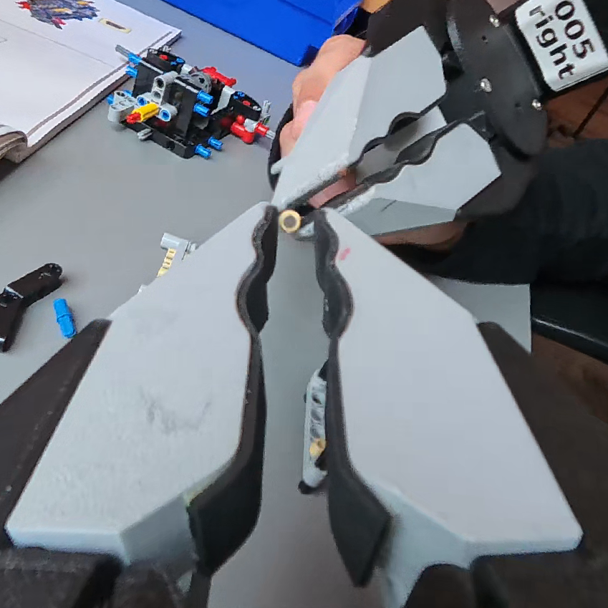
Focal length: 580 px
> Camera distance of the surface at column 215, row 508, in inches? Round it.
~3 inches
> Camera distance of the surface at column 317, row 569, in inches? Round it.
~7 inches
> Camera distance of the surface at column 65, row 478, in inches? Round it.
~3 inches
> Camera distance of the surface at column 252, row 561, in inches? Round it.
~7 inches
